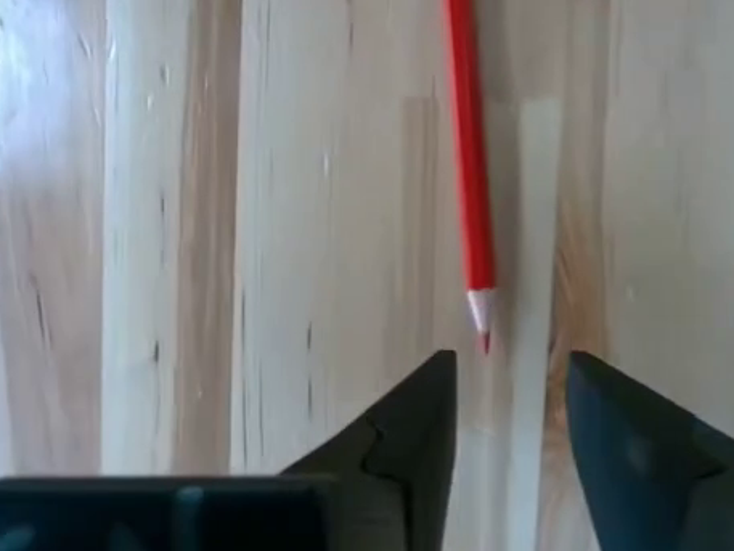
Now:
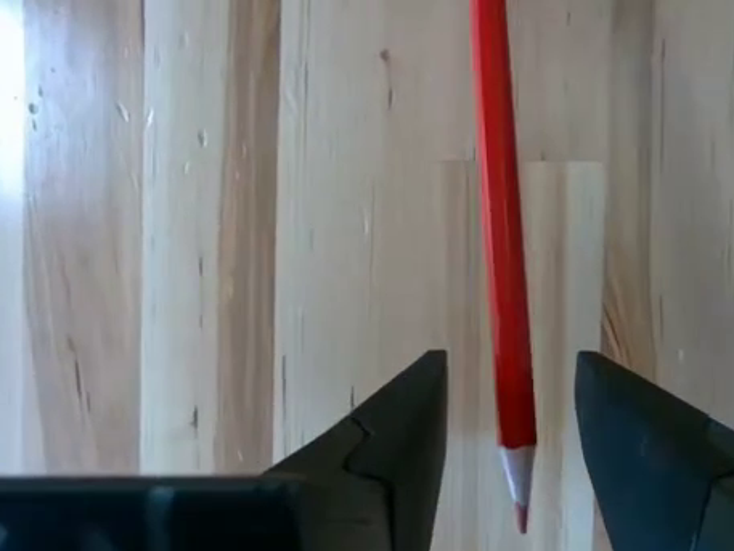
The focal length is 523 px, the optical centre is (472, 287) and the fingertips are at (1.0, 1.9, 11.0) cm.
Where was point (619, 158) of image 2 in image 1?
[574, 88]
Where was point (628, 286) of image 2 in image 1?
[581, 224]
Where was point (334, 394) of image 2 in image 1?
[292, 328]
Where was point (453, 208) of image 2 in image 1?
[412, 144]
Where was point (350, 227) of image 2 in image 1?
[310, 163]
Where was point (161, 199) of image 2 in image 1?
[123, 134]
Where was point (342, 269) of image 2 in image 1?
[302, 205]
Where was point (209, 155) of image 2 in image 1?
[171, 88]
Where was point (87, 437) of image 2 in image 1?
[50, 375]
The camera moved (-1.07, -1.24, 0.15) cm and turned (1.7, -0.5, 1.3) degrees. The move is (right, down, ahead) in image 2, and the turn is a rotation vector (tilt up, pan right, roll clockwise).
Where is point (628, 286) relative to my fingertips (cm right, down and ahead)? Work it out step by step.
Match in image 1: (581, 224)
Lens distortion: small
Without the rotation = (581, 224) rotated by (-1.7, 0.5, -1.3) degrees = (584, 237)
Shift in y = 237 − 286 = -49 px
Pixels from centre = 237 − 287 = -50 px
Depth = (focal length × move down − pixels from centre × move ahead) ÷ shift = (523 × (-1.24) − (-50) × 0.15) ÷ (-49) = (-648.52 − (-7.5)) ÷ (-49) = -641.02 ÷ (-49) = 13.1 cm
Right of the camera = (x − centre x) × depth ÷ focal length = (628 − 472) × 13.1 ÷ 523 = 3.9 cm
Down from the camera = (y − centre y) × depth ÷ focal length = (286 − 287) × 13.1 ÷ 523 = 0.0 cm
From the fingertips = (right, down, depth) − fingertips = (3.9, 0.0, 13.1) − (1.0, 1.9, 11.0) = (2.9, -1.9, 2.1) cm
If I closed now, would that point be between the fingertips? no
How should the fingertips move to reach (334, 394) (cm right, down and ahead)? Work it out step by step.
Match in image 1: (292, 328)
Lens distortion: small
Without the rotation = (292, 328) rotated by (-1.7, 0.5, -1.3) degrees = (298, 348)
Shift in y = 348 − 394 = -46 px
Pixels from centre = 348 − 287 = 61 px
Depth = (focal length × move down − pixels from centre × move ahead) ÷ shift = (523 × (-1.24) − 61 × 0.15) ÷ (-46) = (-648.52 − 9.15) ÷ (-46) = -657.67 ÷ (-46) = 14.3 cm
Right of the camera = (x − centre x) × depth ÷ focal length = (334 − 472) × 14.3 ÷ 523 = -3.8 cm
Down from the camera = (y − centre y) × depth ÷ focal length = (394 − 287) × 14.3 ÷ 523 = 2.9 cm
From the fingertips = (right, down, depth) − fingertips = (-3.8, 2.9, 14.3) − (1.0, 1.9, 11.0) = (-4.8, 1.0, 3.3) cm
If I closed now, would that point be between the fingertips? no
